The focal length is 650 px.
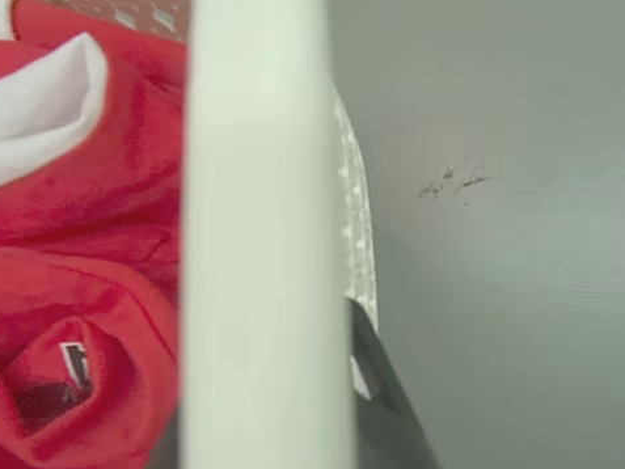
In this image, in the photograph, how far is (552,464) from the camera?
26.4 cm

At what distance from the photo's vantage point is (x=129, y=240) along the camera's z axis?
168mm

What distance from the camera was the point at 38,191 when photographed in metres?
0.156

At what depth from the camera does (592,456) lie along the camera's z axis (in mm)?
262

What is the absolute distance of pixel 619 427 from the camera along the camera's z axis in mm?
261
